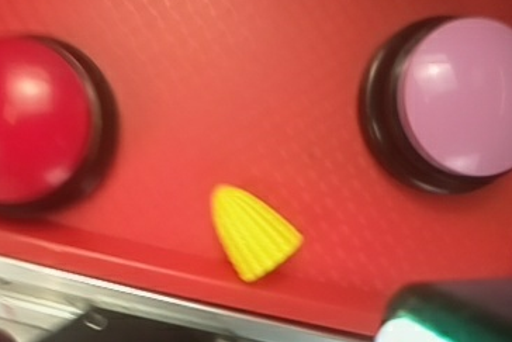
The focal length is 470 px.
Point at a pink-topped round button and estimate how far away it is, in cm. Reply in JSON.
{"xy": [474, 100], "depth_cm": 21.4}
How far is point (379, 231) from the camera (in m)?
0.240
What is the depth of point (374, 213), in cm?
24.0
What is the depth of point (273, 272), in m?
0.232
